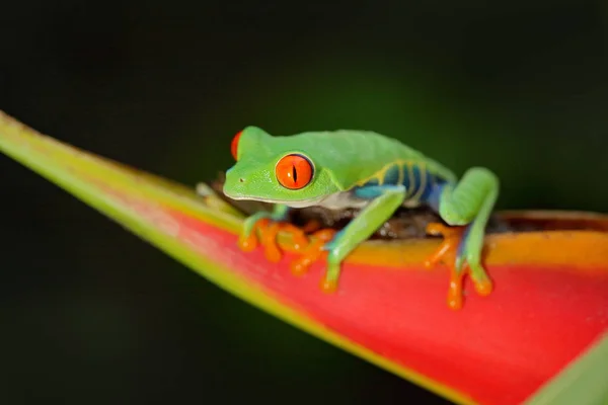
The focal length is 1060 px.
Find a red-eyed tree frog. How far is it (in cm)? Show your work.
Position in the image: (359, 187)
Edge pixels: (235, 163), (490, 212)
Span in the image = sqrt((490 - 235)**2 + (212 - 163)**2) = 260 px
Actual span ~ 4.7 cm
Distance = focal length * actual span / span in the image = 1060 * 4.7 / 260 = 19.2 cm
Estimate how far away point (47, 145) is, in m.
0.18
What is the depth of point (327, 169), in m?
0.19
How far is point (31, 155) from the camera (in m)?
0.18
